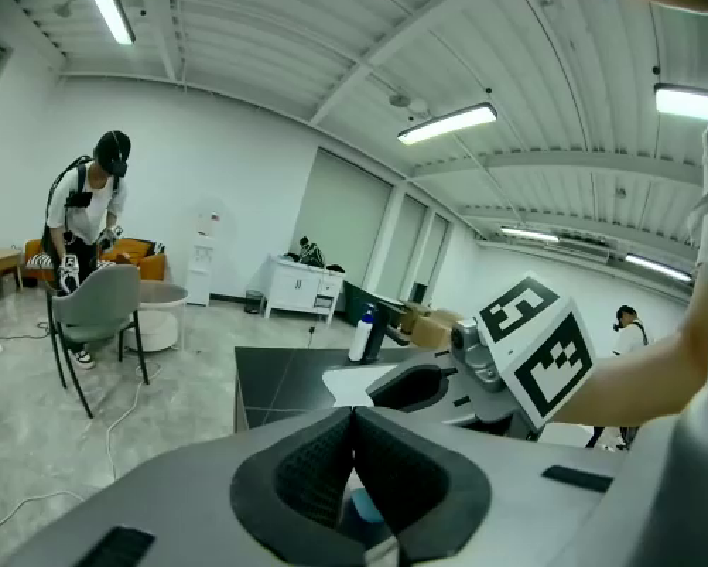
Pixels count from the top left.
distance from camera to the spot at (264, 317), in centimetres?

274.6 cm

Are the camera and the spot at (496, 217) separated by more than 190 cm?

yes

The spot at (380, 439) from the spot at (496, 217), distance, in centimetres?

501.2 cm

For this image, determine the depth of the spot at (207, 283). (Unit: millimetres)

2434 mm

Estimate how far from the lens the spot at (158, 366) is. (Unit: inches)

45.1 in

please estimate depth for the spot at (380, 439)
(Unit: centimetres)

7.6 cm

